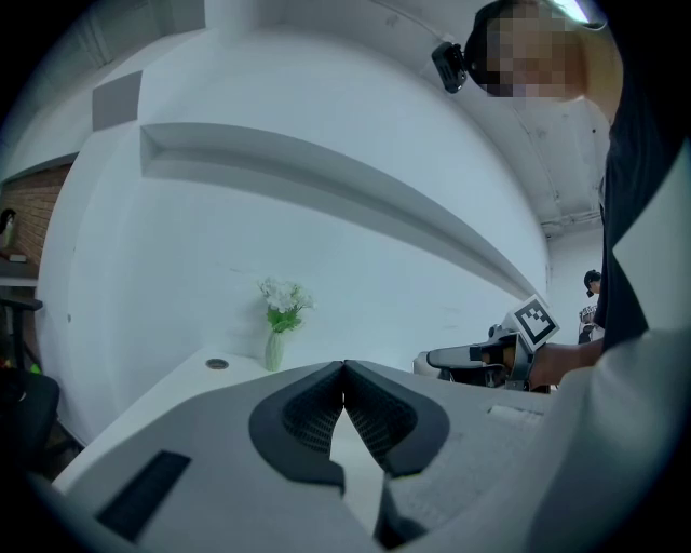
farther from camera (the point at (446, 323) vs the point at (263, 181)) ... point at (446, 323)
farther from camera (the point at (484, 261) vs the point at (249, 352)) ... point at (484, 261)
the point at (312, 327) depth value (metres) ... 0.576
the point at (339, 286) depth value (metres) ... 0.620
estimated depth of the point at (226, 304) (metres) ... 0.479
